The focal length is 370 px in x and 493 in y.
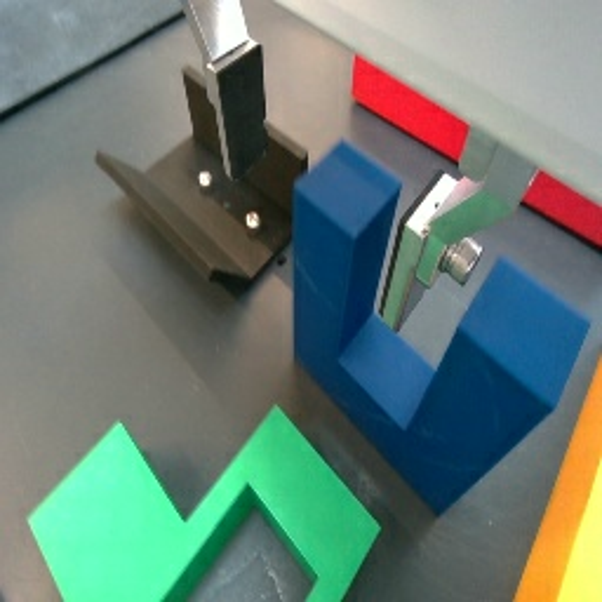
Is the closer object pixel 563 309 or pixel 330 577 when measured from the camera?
pixel 563 309

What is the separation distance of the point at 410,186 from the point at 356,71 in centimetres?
9.6

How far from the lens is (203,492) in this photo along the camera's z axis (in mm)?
186

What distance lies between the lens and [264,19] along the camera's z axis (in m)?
0.41

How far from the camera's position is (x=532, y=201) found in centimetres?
26.9

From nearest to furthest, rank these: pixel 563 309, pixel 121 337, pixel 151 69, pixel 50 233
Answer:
pixel 563 309, pixel 121 337, pixel 50 233, pixel 151 69

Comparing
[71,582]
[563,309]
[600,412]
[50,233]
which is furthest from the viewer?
[50,233]

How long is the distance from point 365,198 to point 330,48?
0.973 ft

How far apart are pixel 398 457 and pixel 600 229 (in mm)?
196

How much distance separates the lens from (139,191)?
0.23m

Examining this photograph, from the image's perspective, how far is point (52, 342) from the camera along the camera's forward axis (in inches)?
8.85

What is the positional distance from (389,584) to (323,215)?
0.13m

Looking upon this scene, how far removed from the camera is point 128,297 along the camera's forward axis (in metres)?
0.24

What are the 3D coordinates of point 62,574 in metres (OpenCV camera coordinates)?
(-0.091, 0.081, 0.143)

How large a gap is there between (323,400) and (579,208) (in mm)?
206

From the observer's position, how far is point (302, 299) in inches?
6.96

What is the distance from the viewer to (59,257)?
0.26 meters

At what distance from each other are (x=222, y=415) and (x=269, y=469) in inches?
2.04

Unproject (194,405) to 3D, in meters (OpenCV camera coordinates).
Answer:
(-0.057, 0.044, 0.207)

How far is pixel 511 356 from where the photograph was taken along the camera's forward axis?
10.7 cm

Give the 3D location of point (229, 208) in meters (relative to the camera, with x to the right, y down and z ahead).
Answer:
(-0.047, -0.050, 0.266)

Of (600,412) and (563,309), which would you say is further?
(600,412)

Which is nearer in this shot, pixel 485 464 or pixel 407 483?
pixel 485 464
